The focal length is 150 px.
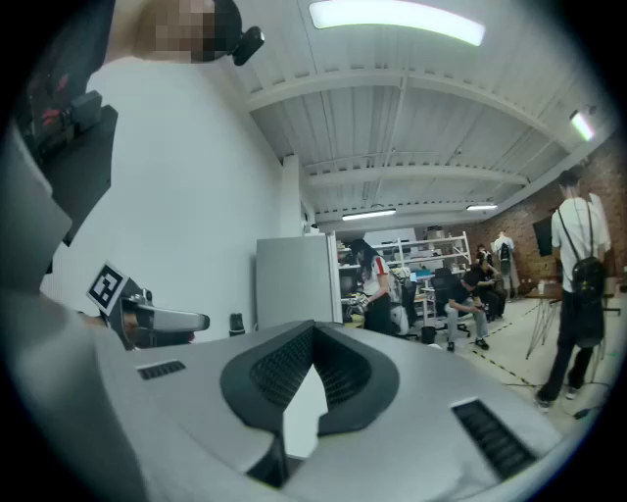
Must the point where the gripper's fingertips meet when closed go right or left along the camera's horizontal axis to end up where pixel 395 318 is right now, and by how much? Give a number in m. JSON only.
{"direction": "right", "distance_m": 0.941}

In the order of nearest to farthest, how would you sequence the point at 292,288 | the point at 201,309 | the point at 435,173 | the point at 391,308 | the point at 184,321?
the point at 184,321
the point at 201,309
the point at 292,288
the point at 391,308
the point at 435,173

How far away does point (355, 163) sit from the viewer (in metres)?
2.175

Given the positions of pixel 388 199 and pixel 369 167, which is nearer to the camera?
pixel 369 167

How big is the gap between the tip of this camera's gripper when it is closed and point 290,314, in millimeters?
894

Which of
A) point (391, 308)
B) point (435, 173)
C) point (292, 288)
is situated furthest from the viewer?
point (435, 173)

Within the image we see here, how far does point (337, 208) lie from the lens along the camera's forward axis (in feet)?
12.459

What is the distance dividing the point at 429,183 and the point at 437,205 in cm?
125.7

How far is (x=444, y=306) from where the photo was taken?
1.912 m

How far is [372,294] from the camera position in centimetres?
144.0

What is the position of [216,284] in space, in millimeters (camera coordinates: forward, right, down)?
(753, -567, 210)

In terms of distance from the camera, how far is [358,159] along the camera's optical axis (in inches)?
82.34

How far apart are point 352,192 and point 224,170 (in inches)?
106.61

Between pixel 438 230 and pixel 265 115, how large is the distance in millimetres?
4311

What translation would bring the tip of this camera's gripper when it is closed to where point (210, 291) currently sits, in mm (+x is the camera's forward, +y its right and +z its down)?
(597, -567, 185)

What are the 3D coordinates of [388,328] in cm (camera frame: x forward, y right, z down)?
(134.3, 77.5, 84.0)

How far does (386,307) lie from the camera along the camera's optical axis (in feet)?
4.541

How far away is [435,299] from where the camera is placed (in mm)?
2100

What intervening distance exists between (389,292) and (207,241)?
1.692 meters

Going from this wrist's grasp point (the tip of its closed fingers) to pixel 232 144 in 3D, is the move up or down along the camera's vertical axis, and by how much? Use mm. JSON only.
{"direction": "up", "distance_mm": 870}

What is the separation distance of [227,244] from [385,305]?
151.9cm

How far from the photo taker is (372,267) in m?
1.508

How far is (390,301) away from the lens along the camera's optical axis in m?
1.442

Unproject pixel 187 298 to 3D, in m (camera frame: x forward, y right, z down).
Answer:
(0.561, -0.605, 0.239)

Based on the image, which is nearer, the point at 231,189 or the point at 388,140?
the point at 231,189

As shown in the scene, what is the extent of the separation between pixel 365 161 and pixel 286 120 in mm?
1367

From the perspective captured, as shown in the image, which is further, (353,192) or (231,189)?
(353,192)
